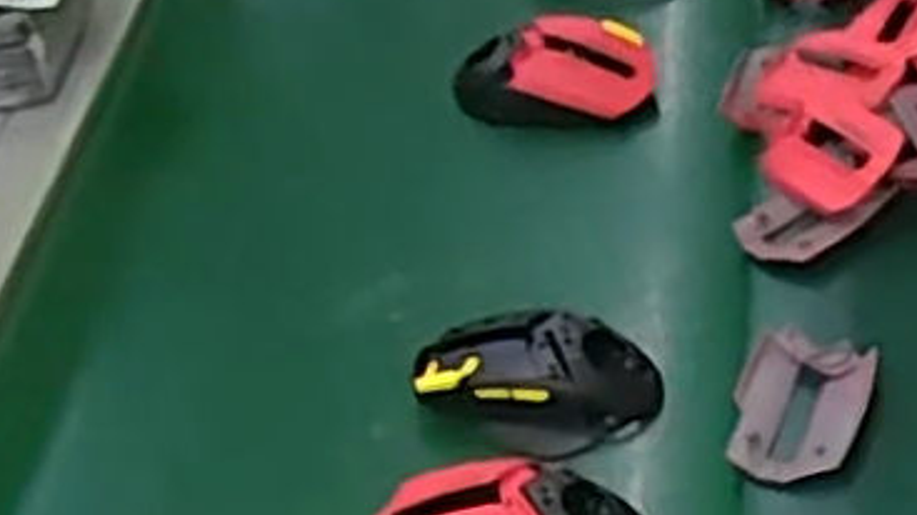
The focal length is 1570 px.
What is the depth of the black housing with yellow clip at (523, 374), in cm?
74.6
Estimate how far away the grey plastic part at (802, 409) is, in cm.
71.7
